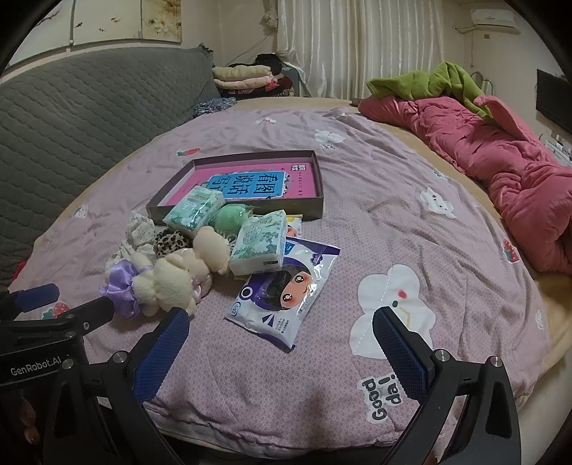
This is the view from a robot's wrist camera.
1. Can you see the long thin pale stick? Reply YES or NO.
NO
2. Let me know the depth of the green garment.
around 65.2 cm
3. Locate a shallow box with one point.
column 320, row 186
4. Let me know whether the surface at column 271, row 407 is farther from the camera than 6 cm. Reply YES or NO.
YES
